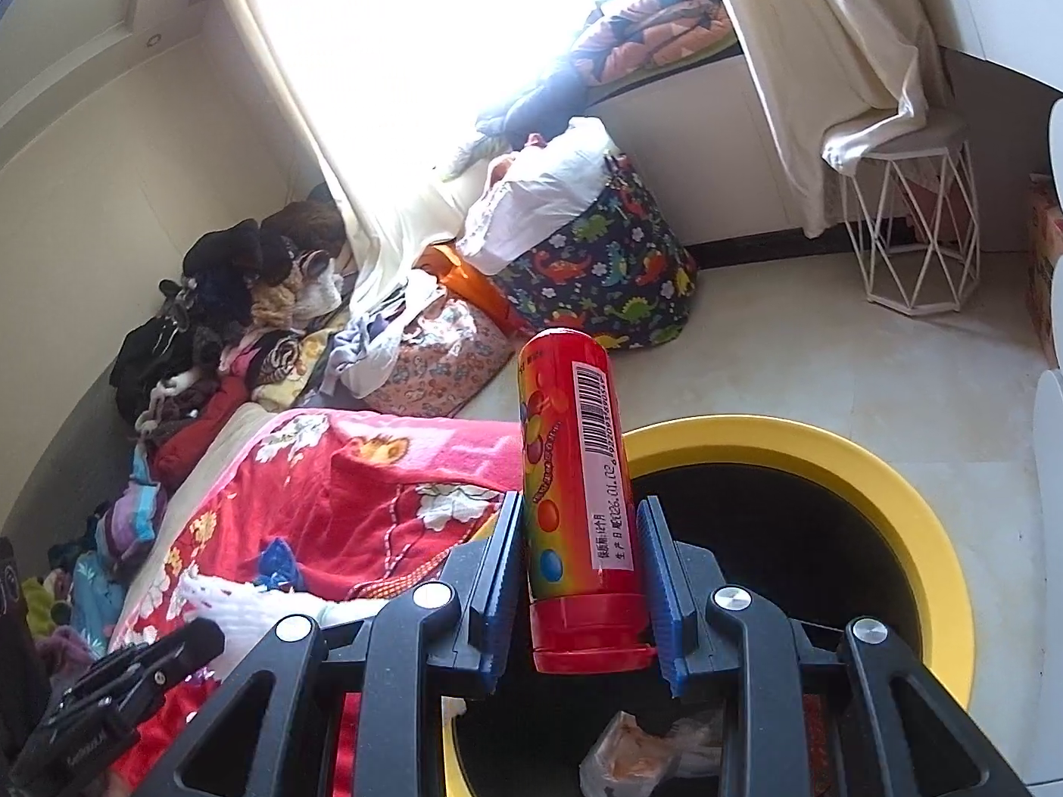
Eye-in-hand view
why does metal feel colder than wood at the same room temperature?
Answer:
metal conducts heat away from your skin faster than wood does.
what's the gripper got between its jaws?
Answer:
it's holding a red tube with a barcode label and colourful dots on it.
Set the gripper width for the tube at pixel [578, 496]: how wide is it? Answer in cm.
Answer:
2.6 centimeters
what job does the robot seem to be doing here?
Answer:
throwing something in the trash
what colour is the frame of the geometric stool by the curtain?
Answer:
the stool's frame is white.
